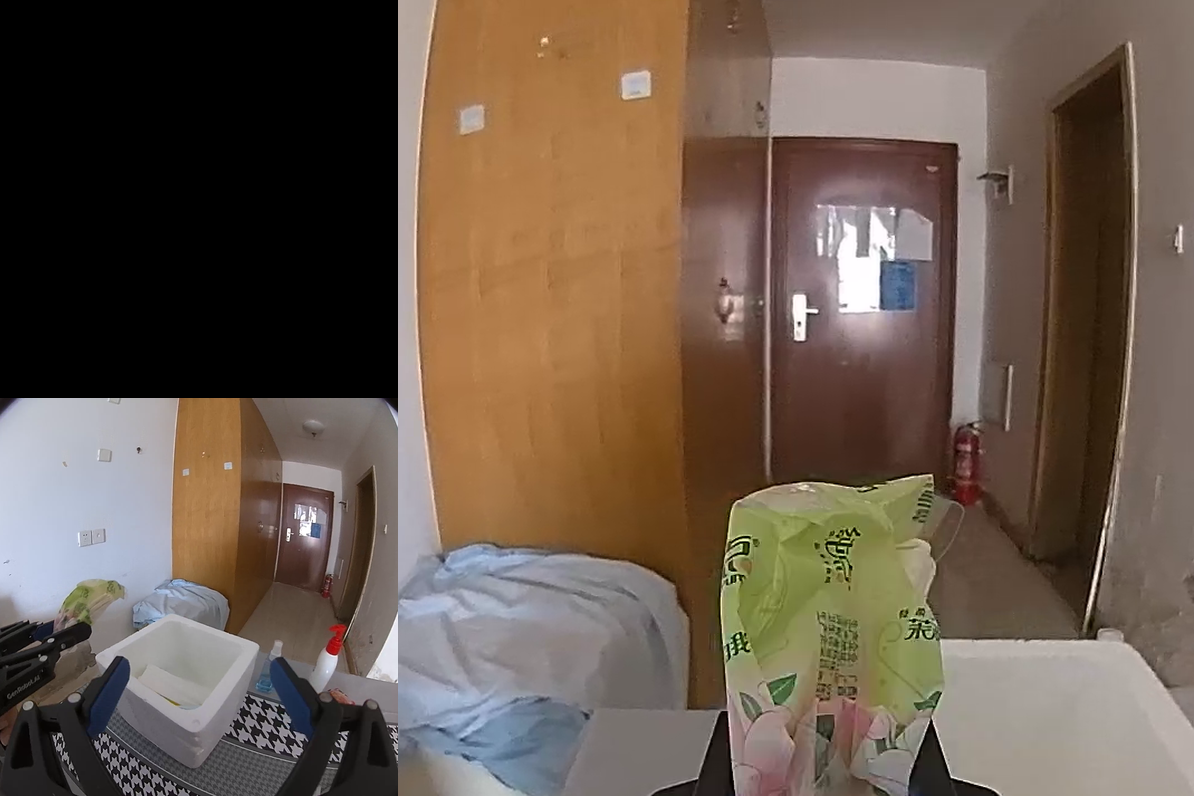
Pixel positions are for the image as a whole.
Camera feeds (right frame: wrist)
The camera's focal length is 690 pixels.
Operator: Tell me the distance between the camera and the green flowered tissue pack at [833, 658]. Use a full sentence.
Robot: The range from the camera to the green flowered tissue pack at [833, 658] is 10.5 centimeters.
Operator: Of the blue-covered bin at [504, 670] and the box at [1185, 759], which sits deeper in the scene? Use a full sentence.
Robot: In this photo, of the blue-covered bin at [504, 670] and the box at [1185, 759], the more distant one is the blue-covered bin.
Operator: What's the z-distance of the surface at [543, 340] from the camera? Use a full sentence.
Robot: Looking through the camera, the surface at [543, 340] is about 133.4 centimeters away.
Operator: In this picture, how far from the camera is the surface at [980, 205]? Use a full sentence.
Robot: Relative to the camera, the surface at [980, 205] sits at a depth of 371.8 centimeters.
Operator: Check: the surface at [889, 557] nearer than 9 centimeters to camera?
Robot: No
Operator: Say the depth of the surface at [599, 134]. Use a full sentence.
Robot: The depth of the surface at [599, 134] is 127.6 centimeters.
